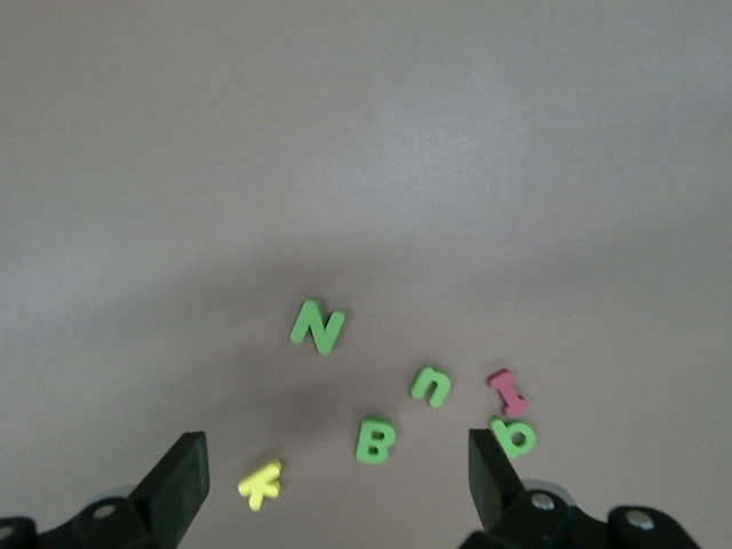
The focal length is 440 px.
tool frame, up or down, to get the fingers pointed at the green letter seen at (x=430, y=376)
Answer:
For pointing at the green letter seen at (x=430, y=376), the required vertical shift in the tool frame is down.
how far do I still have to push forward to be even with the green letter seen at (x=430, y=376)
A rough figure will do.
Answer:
Along the gripper's pointing direction, the green letter seen at (x=430, y=376) lies ahead of the fingertips by 0.14 metres.
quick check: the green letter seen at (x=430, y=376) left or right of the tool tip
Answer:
The lateral correction needed for the green letter seen at (x=430, y=376) is to the right.
